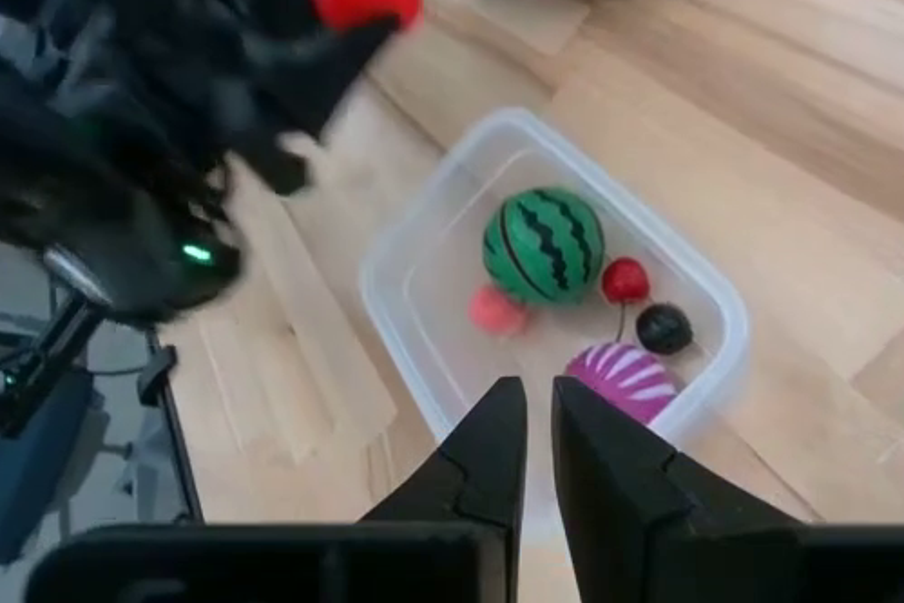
[request] Is the striped green toy watermelon inside 12 centimeters of the manipulator's finger tips?
[reply] No
[request] depth from camera for the small pink ball seen at <499, 315>
Answer in a sentence.
[reply] The small pink ball seen at <499, 315> sits 32.4 centimeters from the camera.
